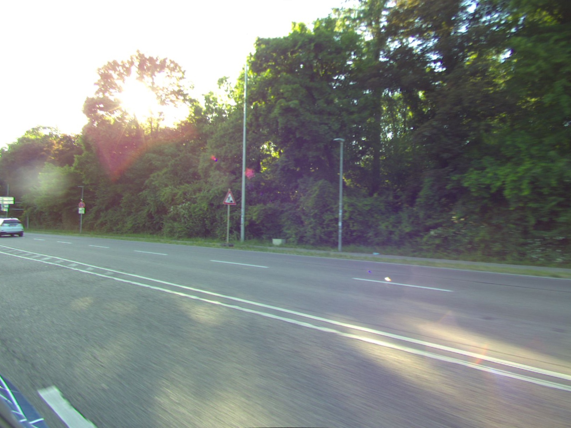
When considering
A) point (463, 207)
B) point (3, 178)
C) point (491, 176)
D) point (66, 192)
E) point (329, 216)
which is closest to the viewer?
point (491, 176)

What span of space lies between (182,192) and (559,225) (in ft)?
80.7

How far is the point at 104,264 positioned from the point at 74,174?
36.2 meters

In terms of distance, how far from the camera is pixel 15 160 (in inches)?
2597

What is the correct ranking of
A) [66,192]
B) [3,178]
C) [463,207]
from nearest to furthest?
[463,207] < [66,192] < [3,178]

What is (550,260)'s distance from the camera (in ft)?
39.1

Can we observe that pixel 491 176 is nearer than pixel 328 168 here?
Yes

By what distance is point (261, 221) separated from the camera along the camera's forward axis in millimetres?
22198

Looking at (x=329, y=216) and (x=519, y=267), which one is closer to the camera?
(x=519, y=267)

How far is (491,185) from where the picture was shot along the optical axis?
13.4m

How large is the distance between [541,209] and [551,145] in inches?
110

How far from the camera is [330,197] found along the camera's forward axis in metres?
19.2

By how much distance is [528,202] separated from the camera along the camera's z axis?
12.8 metres

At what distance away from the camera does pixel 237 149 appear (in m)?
27.5

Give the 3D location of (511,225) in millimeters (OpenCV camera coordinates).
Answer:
(8533, 414, 13350)

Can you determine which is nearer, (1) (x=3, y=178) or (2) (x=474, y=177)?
(2) (x=474, y=177)

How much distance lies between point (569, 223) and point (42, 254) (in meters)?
21.3

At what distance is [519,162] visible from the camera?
542 inches

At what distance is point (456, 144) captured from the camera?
47.0ft

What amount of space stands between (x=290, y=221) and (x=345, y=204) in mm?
5004

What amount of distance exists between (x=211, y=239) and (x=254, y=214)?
5.33m

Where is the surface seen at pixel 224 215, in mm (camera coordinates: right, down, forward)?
(-4258, 108, 24992)

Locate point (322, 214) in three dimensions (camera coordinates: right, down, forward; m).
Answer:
(1.97, 0.02, 19.17)
